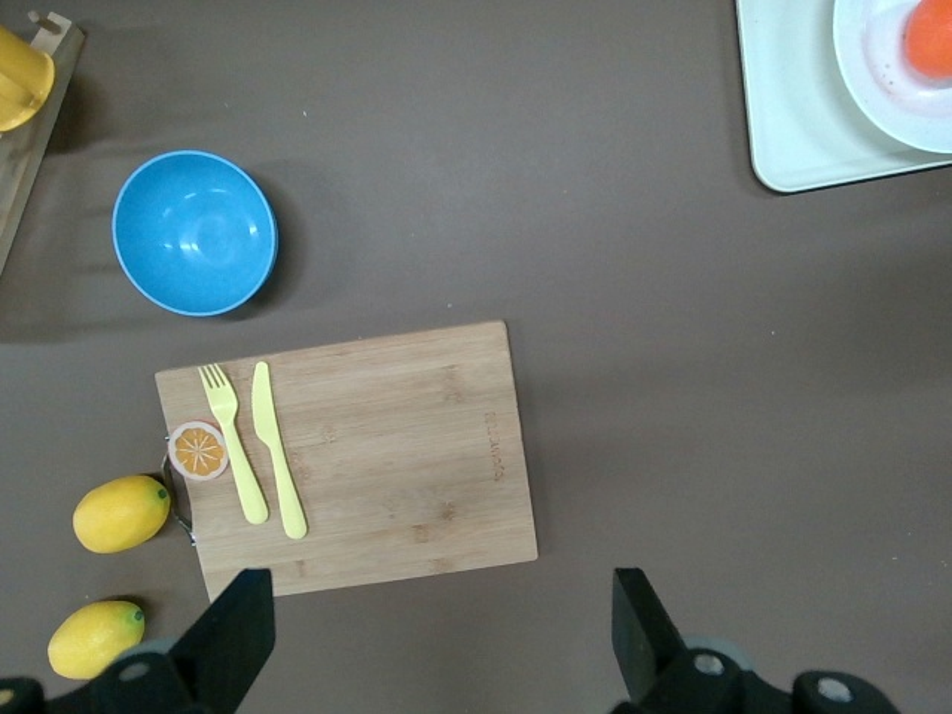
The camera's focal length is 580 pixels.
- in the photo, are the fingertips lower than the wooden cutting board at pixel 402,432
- yes
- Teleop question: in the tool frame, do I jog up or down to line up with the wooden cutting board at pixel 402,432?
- down
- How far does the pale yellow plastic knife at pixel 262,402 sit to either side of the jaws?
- left: 193 millimetres
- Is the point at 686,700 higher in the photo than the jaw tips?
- no
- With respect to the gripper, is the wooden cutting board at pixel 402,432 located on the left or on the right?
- left
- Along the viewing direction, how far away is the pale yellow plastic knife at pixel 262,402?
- around 535 millimetres
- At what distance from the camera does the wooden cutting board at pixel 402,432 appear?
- around 543 millimetres
